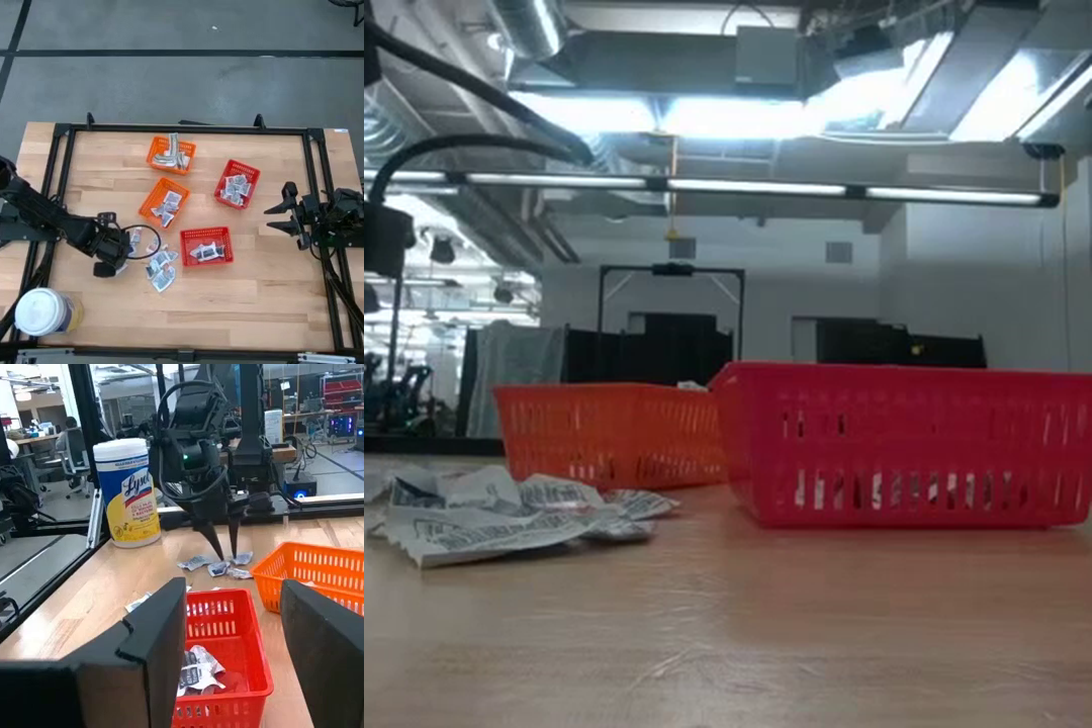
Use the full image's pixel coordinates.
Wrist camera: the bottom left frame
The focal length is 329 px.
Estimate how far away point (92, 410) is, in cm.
71.8
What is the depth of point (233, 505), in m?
0.541
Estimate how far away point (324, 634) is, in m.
0.074
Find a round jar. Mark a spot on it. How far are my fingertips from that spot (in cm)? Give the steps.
Where the fingertips would meet: at (233, 602), depth: about 10.9 cm
Round jar: at (125, 489), depth: about 69.1 cm
Ahead = object depth - fingertip depth = 69.1 - 10.9 = 58.2 cm
Right of the fingertips: about -17.0 cm
Down from the fingertips: about -13.9 cm
Straight-line distance = sqrt(ahead^2 + right^2 + down^2) = sqrt(58.2^2 + (-17.0)^2 + (-13.9)^2) = 62.2 cm
